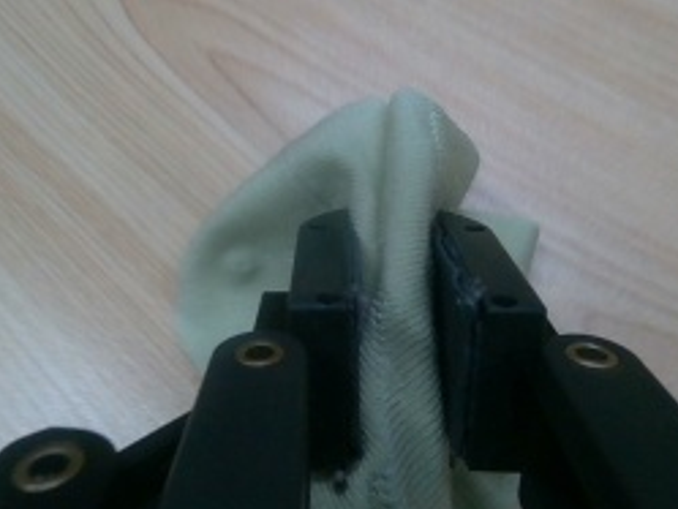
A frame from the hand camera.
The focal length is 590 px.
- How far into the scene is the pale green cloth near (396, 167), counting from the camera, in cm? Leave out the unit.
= 10
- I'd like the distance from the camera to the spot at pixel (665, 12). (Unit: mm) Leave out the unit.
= 149
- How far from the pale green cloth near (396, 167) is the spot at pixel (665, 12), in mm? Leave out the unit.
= 99
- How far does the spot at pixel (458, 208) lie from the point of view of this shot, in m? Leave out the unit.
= 0.11
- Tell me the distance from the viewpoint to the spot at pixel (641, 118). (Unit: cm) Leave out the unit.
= 14
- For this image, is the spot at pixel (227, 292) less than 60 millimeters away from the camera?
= no
